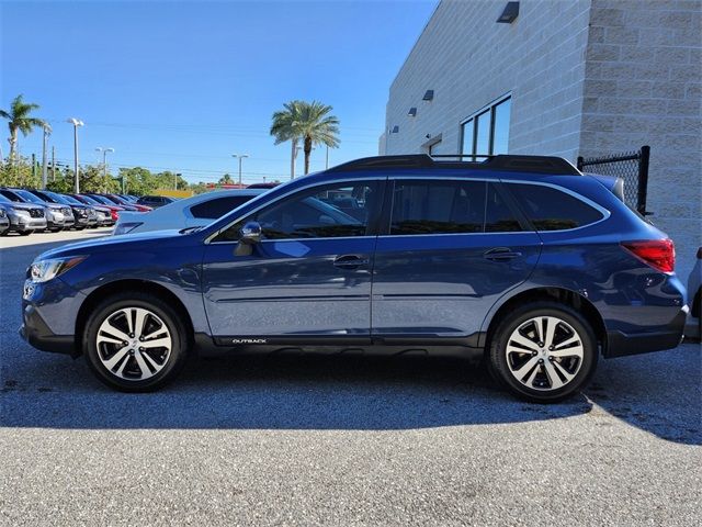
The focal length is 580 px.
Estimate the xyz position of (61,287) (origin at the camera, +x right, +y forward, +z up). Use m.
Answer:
(-2.13, 4.25, -0.17)

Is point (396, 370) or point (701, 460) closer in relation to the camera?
point (701, 460)

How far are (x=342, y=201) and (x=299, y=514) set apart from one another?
2.37 meters

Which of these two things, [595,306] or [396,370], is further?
[396,370]

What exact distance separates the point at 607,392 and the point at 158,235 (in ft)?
12.2

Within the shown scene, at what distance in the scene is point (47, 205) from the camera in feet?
70.6

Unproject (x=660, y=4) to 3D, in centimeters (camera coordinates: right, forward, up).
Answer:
(440, 821, 367)

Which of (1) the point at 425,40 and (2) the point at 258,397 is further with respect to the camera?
(1) the point at 425,40

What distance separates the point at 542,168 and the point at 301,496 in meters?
2.95

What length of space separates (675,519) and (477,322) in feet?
5.78

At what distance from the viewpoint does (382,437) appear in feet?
11.8

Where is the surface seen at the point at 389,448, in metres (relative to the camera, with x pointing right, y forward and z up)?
(0.23, 3.44, -1.10)

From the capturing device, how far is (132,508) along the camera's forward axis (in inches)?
108

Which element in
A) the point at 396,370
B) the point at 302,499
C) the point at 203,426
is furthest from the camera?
the point at 396,370

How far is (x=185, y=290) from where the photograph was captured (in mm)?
4219

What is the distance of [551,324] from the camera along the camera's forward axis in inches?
163

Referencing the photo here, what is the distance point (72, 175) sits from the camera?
199 ft

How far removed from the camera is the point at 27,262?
11961 millimetres

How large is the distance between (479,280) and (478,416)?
0.94m

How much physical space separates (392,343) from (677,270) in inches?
234

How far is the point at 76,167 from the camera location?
4103cm

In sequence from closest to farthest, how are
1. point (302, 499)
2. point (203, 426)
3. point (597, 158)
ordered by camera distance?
point (302, 499) < point (203, 426) < point (597, 158)

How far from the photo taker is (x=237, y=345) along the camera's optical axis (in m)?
4.29
